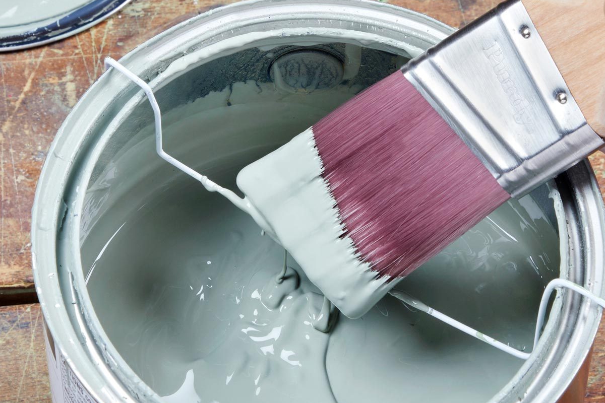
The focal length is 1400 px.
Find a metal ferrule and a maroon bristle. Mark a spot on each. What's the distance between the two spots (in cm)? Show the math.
Metal ferrule: pixel (506, 98), depth: about 41.1 cm
Maroon bristle: pixel (401, 176), depth: about 42.4 cm
Gap in the image plane: about 3.8 cm
Depth gap = 42.4 - 41.1 = 1.3 cm
Total distance = sqrt(gap in the image plane^2 + depth gap^2) = sqrt(3.8^2 + 1.3^2) = 4.0 cm
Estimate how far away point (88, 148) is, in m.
0.407
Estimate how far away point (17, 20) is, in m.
0.580
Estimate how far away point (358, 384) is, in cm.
47.6
